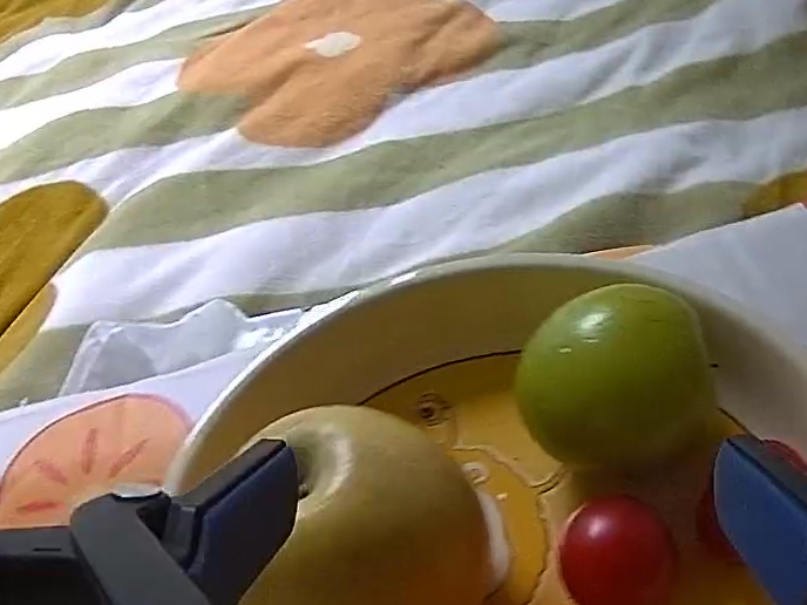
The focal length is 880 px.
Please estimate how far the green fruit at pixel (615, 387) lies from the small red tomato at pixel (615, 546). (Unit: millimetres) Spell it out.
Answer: forty-two millimetres
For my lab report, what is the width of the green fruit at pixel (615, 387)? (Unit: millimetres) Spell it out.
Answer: fifty-three millimetres
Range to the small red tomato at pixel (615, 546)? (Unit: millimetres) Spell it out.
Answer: two hundred seven millimetres
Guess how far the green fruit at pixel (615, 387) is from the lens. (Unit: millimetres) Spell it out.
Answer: two hundred twenty-four millimetres
